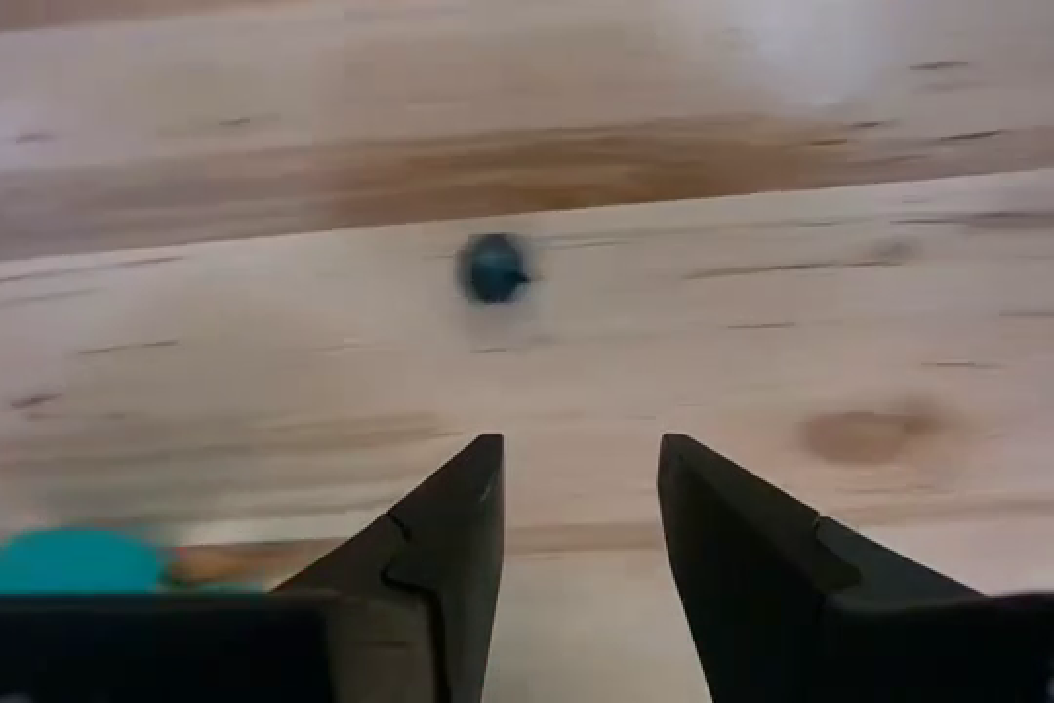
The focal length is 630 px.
- Would a 3 centimeters slot accommodate the small dark round toy berry at (494, 276) widthwise?
= yes
